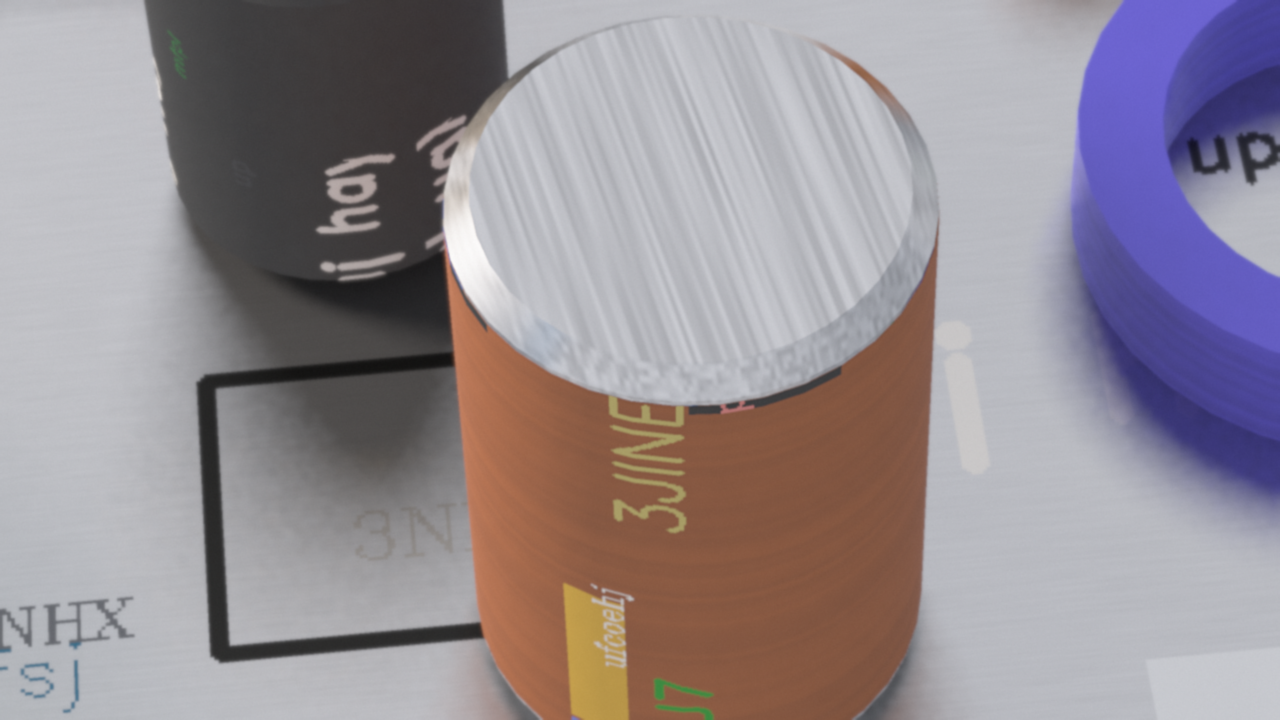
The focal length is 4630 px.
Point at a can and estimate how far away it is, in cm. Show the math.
Location: (694, 373)
Edges: (456, 367), (932, 367)
Apparent span = 932 - 456 = 476 px
Physical span: about 7.2 cm
Distance from the camera = focal length * physical span / apparent span = 4630 * 7.2 / 476 = 70.0 cm
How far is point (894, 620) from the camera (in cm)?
74.6
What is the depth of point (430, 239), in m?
0.81
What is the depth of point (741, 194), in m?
0.69
